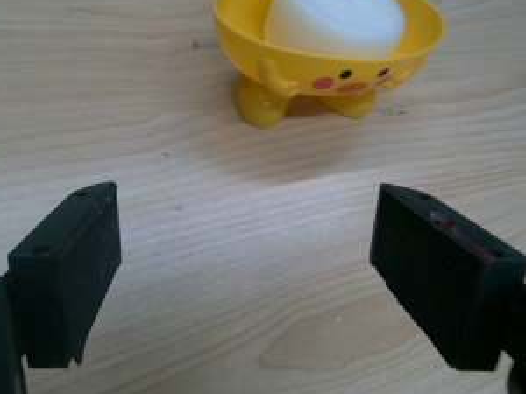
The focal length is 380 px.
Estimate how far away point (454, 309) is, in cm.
7.2
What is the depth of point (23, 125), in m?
0.186
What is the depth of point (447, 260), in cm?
7.3
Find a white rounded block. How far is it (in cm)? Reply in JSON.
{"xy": [337, 16], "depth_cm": 17.2}
